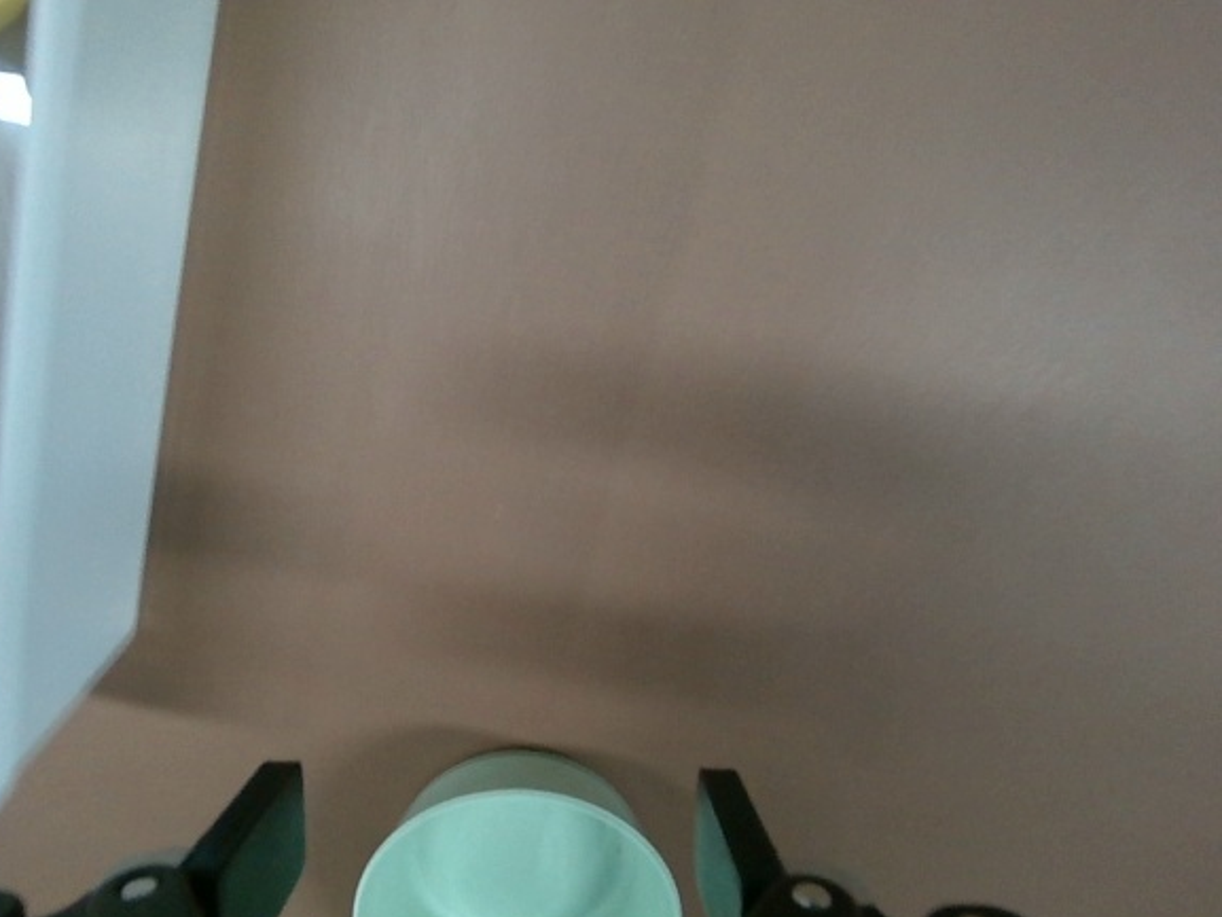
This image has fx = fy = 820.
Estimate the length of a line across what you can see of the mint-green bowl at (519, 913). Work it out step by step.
Physical size ≈ 11.5 cm
Edges: (358, 884), (674, 884)
Apparent size = 674 − 358 = 316 px
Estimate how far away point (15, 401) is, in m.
0.190
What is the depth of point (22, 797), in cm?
32.9
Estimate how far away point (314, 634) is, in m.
0.311
